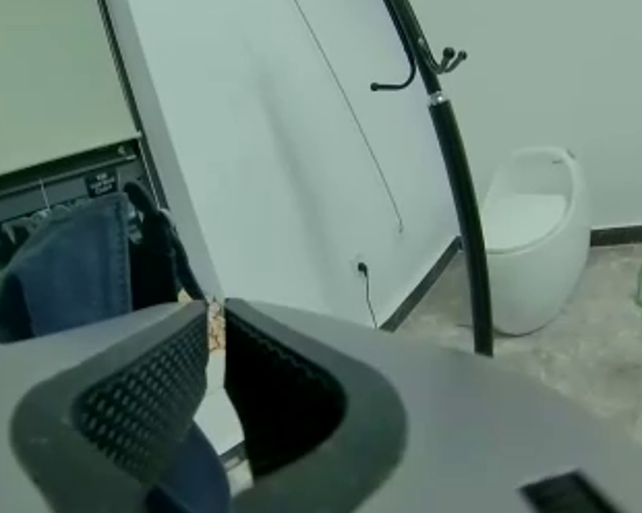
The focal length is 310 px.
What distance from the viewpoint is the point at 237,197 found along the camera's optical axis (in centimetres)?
96.6

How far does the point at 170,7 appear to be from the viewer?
699mm

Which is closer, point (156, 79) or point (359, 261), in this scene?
point (156, 79)

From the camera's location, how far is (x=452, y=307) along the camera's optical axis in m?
1.698

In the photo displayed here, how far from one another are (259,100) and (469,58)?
1220 millimetres

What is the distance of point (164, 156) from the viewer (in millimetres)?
835

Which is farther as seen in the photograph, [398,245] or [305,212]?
[398,245]

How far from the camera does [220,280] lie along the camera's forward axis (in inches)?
37.48

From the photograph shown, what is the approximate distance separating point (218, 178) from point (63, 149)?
20.29 inches

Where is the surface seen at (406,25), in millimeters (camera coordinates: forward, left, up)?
(572, -218, 461)

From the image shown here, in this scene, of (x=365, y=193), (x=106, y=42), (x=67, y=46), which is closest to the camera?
(x=67, y=46)

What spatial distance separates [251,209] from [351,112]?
687mm

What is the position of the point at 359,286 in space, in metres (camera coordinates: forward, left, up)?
(1.443, -0.163, -0.128)

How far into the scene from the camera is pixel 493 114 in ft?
5.172

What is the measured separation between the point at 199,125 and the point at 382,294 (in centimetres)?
112.1

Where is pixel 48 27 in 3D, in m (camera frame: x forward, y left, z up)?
(0.556, 0.843, 0.700)

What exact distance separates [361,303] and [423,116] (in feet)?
3.775

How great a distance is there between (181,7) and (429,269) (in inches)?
69.66

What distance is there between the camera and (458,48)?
1.468 metres

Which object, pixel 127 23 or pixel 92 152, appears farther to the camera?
pixel 92 152

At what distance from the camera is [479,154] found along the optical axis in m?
1.752

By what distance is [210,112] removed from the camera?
859mm

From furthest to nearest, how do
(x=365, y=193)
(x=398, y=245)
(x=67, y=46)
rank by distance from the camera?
(x=398, y=245)
(x=365, y=193)
(x=67, y=46)
